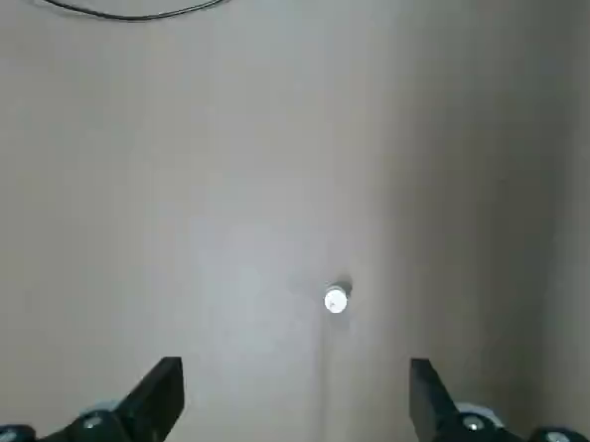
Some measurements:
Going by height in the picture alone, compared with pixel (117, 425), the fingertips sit higher.
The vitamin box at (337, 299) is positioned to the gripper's right.
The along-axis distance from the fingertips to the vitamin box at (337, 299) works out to 41cm.
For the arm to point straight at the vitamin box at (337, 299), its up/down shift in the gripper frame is 9cm down.
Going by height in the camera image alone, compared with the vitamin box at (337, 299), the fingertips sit lower.
